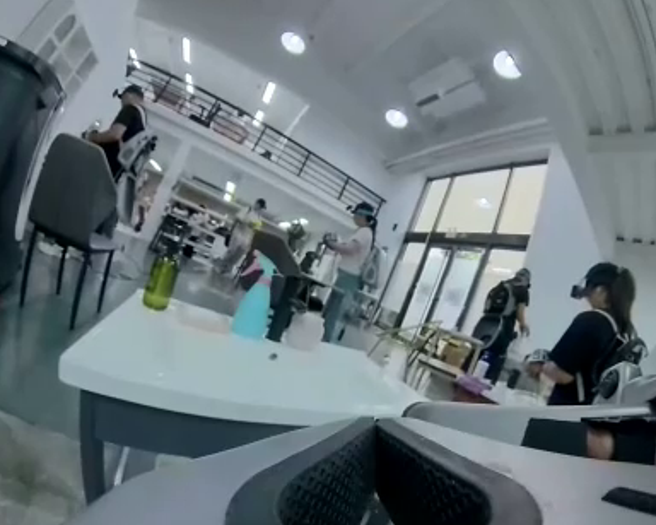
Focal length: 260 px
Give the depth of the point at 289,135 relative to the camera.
6.36 metres.

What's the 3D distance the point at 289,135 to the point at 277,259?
5.82 metres.

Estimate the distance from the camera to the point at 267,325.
0.65 metres.

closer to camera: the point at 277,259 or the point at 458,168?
The point at 277,259.

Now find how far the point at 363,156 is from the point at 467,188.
3.03 metres.

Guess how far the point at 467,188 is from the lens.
5.30 metres.

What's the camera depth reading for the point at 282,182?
6.15 metres.

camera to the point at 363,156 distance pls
7.00 metres.

